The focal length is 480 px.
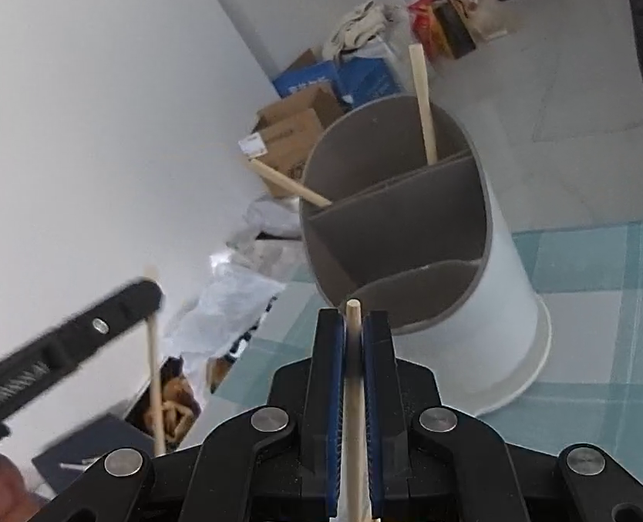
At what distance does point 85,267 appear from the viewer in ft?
3.338

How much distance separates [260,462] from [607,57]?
161.1 centimetres

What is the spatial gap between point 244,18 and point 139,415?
3.933ft

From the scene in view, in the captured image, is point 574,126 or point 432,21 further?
point 432,21

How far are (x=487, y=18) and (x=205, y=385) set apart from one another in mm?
1756

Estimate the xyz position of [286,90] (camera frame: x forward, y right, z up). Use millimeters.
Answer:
(1413, -114, 527)

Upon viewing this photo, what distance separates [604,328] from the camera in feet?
0.878

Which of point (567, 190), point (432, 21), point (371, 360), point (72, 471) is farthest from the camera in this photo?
point (432, 21)

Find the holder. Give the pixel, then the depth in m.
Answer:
(403,206), 0.258 m

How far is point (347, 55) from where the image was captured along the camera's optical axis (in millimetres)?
1459

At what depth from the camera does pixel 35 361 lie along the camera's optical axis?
0.442 feet

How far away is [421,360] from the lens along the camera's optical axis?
245mm

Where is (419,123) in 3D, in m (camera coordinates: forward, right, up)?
(0.255, 0.055, 0.076)

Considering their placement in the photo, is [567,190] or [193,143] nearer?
[567,190]

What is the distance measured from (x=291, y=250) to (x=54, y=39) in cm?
82.1

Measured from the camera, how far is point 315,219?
276mm

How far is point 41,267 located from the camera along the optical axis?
93.7 centimetres

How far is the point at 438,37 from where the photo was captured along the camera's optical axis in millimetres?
1754
